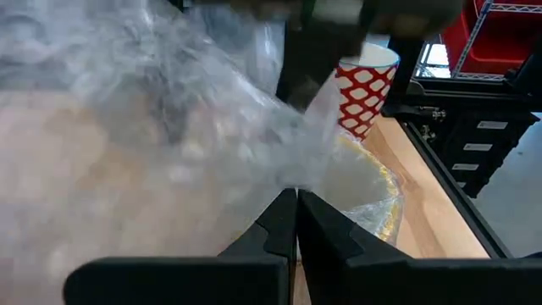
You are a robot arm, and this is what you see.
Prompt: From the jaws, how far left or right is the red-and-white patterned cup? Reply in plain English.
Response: Compared with the fingertips, the red-and-white patterned cup sits off to the side by 74 millimeters right.

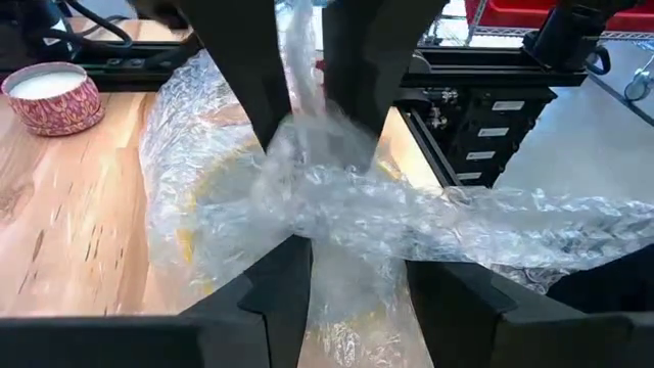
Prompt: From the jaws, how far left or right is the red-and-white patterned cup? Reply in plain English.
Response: Compared with the fingertips, the red-and-white patterned cup sits off to the side by 225 millimeters left.

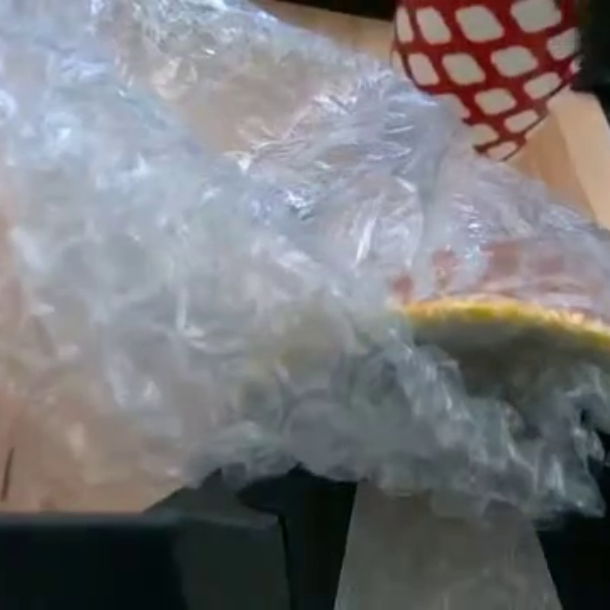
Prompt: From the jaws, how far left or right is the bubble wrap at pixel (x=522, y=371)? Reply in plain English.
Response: Compared with the fingertips, the bubble wrap sits off to the side by 10 millimeters right.

